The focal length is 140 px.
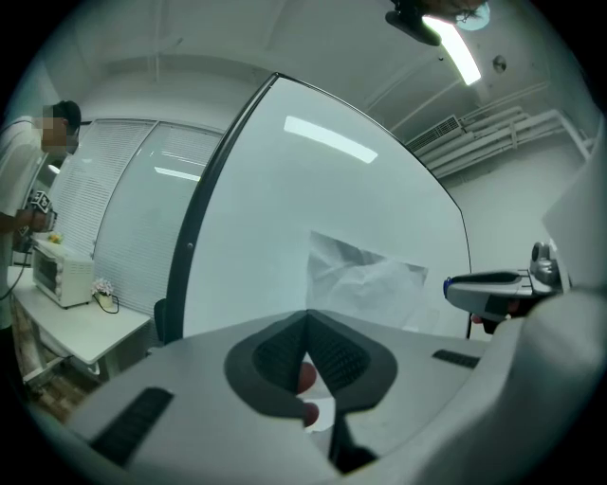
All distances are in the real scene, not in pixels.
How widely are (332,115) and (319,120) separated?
0.060 m

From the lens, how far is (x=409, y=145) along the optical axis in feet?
4.474

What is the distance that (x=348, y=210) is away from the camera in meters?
0.203

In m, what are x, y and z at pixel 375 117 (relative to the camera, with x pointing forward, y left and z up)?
(1.368, -0.906, 1.579)

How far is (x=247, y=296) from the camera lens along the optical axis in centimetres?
13.0

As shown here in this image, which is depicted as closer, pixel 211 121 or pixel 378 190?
pixel 378 190

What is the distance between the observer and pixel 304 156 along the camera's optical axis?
196 mm

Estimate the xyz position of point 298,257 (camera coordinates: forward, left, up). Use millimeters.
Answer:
(159, 6, -17)

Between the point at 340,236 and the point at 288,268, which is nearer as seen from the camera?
the point at 288,268

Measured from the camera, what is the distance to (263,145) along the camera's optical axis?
0.569 feet

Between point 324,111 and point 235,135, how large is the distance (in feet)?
0.717

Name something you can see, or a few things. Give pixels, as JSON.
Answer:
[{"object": "appliance", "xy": [63, 276]}]

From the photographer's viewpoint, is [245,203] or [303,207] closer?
[245,203]

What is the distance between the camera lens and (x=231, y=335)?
0.125m

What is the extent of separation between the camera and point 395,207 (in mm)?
253

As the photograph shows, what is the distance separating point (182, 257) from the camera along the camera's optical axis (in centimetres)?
11.3

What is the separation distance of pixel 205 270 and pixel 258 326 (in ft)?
0.260

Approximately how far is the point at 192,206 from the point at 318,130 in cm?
24.1
